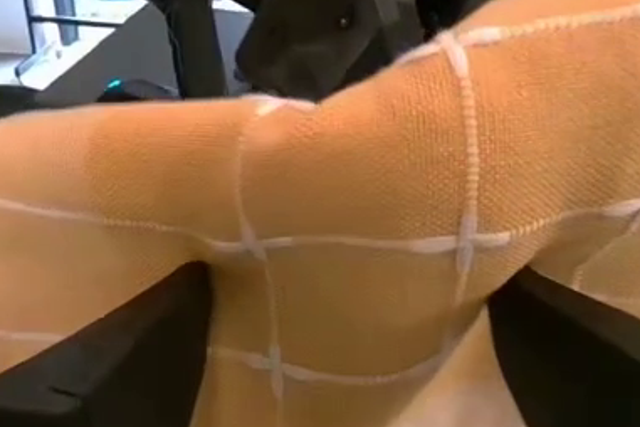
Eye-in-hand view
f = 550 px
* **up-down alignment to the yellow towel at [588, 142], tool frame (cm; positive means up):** 3.2
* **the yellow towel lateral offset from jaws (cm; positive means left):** -3.6
